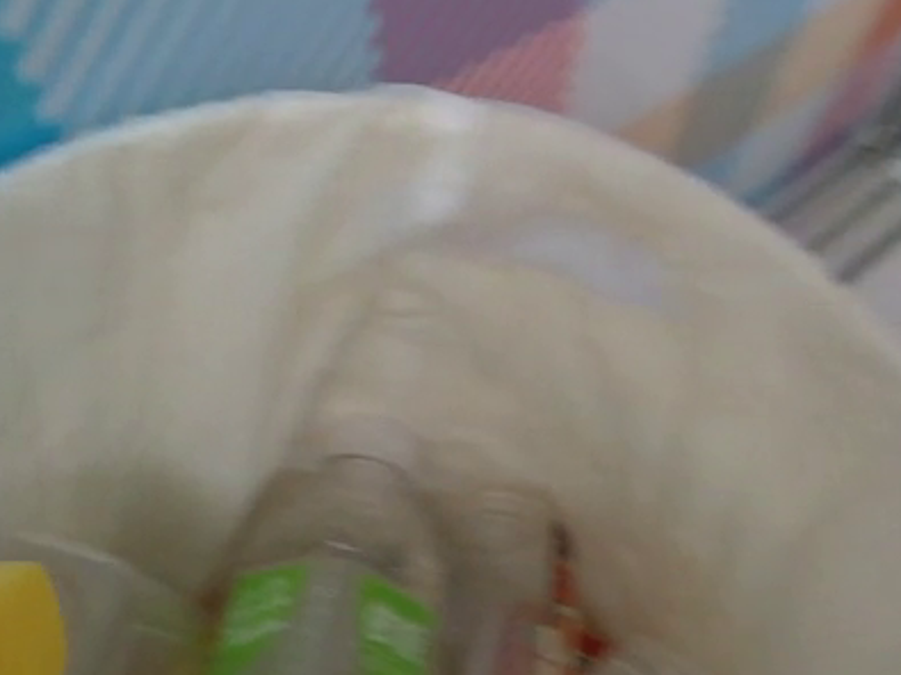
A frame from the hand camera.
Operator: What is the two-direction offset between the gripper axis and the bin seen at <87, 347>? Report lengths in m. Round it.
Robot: It's 0.11 m to the left and 0.05 m down.
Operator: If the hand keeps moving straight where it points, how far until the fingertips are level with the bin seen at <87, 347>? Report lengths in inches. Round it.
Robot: Around 5 in forward.
